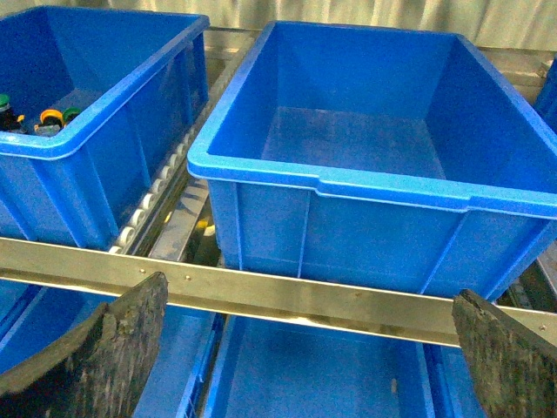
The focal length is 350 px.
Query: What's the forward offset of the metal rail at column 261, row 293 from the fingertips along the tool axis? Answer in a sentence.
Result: I'd say 8.3 inches.
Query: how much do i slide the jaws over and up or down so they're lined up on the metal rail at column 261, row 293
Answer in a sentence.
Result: Slide 1.1 inches left and 7.8 inches down.
